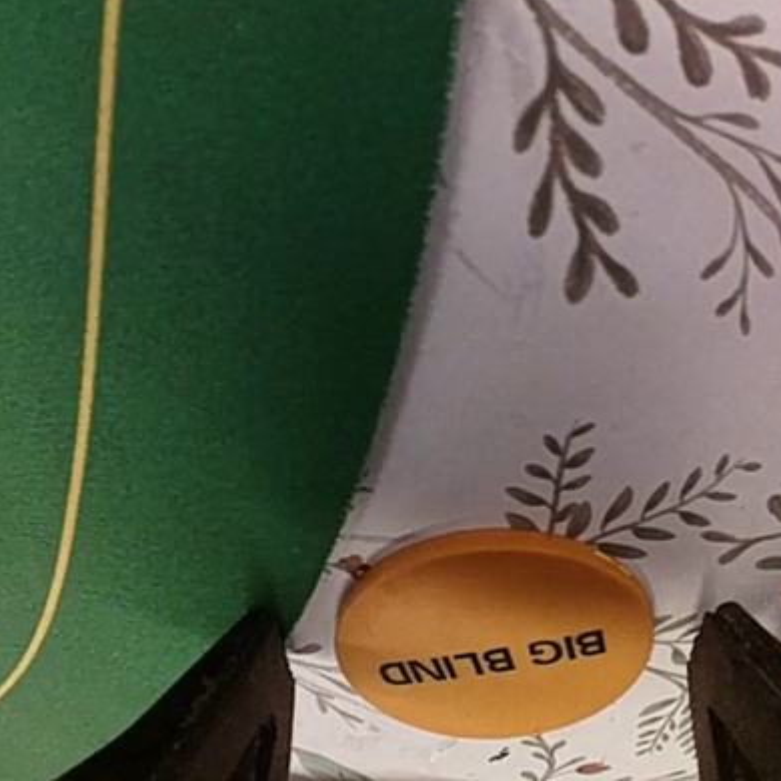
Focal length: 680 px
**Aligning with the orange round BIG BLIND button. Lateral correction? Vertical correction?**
left: 0.002 m and up: 0.006 m

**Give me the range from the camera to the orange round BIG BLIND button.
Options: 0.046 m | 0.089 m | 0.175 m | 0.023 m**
0.089 m

